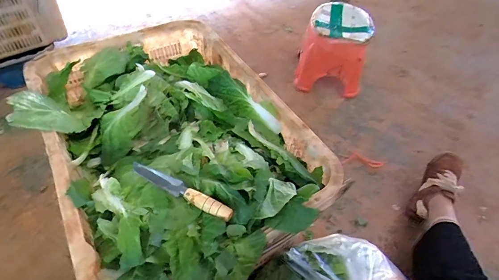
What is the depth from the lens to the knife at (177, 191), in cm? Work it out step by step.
Edges: (133, 165), (232, 217)
Real span across the line of sight: about 18.8 cm
Span in pixels = sqrt((232 - 133)^2 + (217 - 165)^2) = 112 px
Focal length: about 310 px
Distance = focal length * real span / span in pixels = 310 * 18.8 / 112 = 52.0 cm
